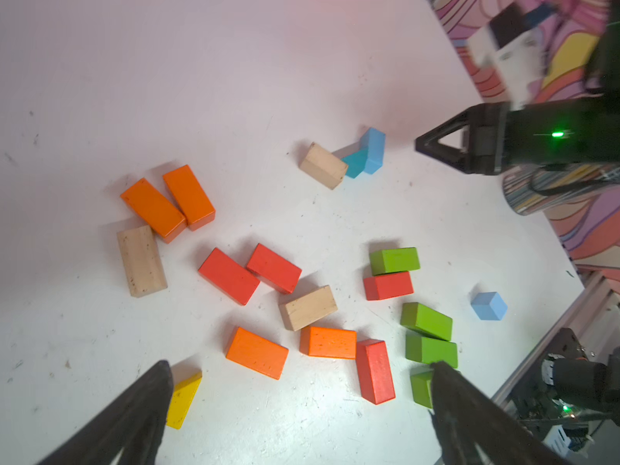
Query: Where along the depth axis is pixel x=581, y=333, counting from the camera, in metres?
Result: 0.514 m
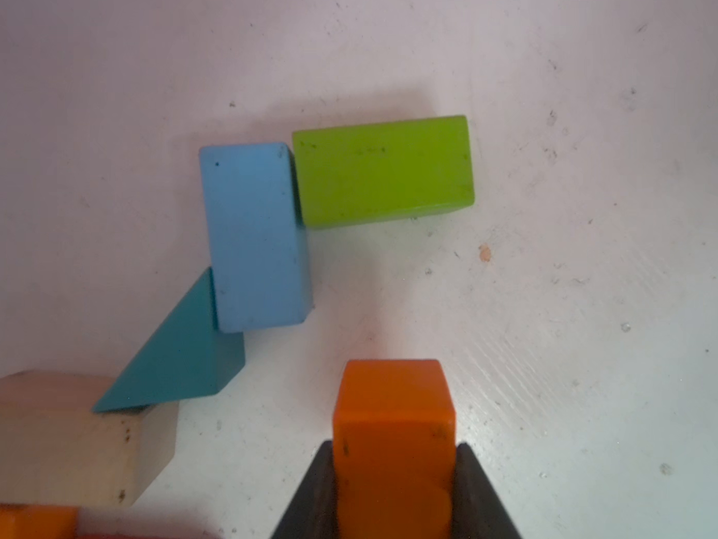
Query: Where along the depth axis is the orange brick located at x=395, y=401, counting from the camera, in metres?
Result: 0.082 m
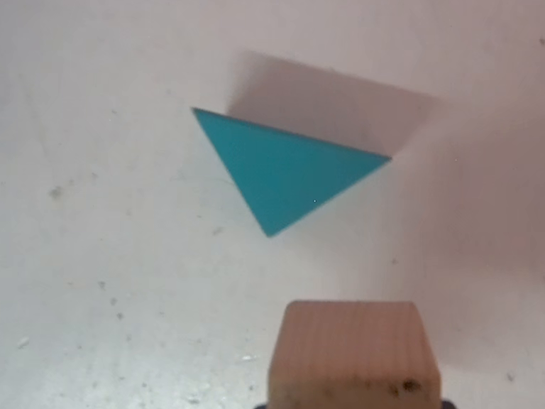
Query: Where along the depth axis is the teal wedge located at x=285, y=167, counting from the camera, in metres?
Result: 0.131 m
